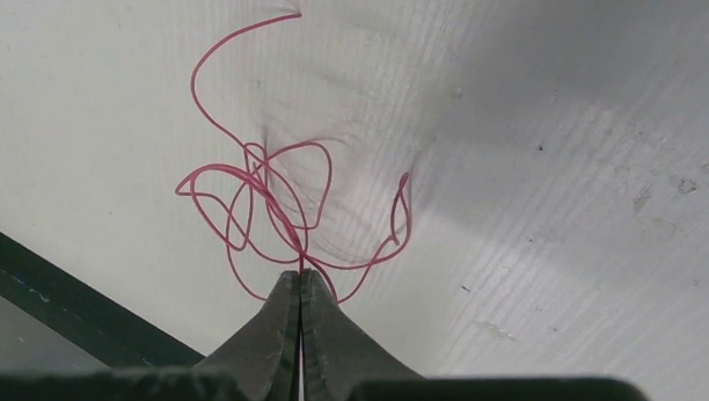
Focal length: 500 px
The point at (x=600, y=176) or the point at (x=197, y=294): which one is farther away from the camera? The point at (x=197, y=294)
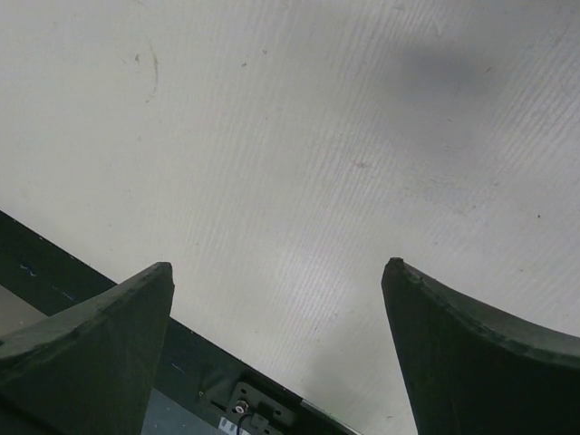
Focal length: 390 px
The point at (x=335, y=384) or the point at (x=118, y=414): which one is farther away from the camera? The point at (x=335, y=384)
